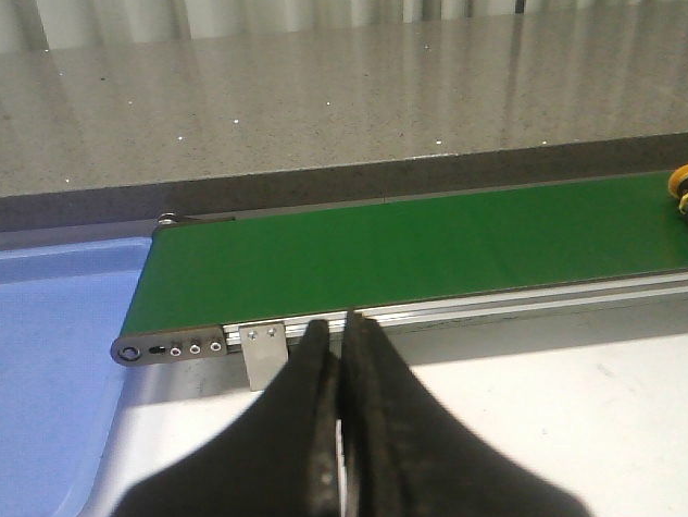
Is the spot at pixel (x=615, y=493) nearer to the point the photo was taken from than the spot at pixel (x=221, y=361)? yes
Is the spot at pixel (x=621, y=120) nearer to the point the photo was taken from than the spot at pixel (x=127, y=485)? no
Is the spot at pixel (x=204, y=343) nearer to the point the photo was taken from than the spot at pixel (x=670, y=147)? yes
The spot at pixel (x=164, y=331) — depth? 0.393m
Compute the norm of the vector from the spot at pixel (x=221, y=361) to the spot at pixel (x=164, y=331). 0.081m
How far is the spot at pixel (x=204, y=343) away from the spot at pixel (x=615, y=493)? 0.292m
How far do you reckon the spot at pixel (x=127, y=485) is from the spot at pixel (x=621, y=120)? 0.595m
